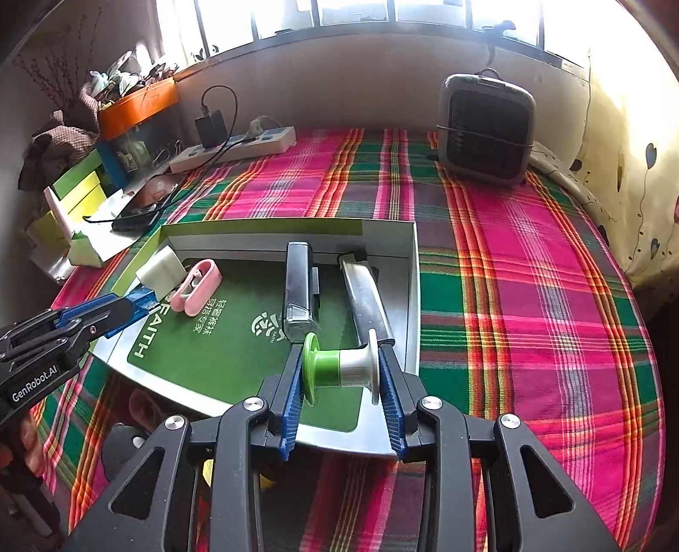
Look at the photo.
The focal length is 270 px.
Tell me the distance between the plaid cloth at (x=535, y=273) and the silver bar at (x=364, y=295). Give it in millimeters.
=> About 152mm
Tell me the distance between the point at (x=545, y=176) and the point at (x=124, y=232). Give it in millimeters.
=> About 629mm
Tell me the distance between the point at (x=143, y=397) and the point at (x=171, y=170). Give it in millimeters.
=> About 512mm
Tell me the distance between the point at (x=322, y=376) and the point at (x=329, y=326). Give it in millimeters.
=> About 65mm
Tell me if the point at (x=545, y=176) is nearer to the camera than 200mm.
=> No
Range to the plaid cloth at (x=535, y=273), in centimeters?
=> About 18.2cm
